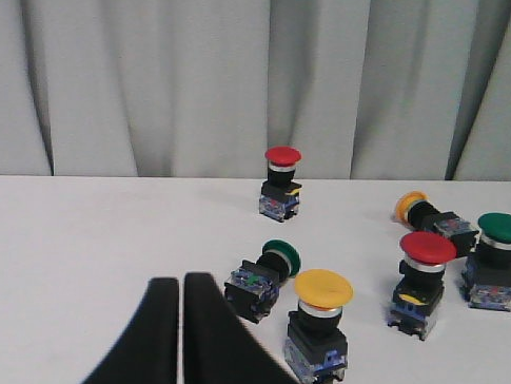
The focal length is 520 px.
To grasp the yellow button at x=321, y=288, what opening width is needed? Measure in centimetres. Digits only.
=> 3.6
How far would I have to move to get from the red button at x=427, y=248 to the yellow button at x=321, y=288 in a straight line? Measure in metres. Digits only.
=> 0.104
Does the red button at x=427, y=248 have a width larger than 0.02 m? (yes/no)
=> Yes
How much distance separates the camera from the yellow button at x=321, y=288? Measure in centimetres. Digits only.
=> 33.9
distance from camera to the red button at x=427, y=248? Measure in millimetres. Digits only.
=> 387
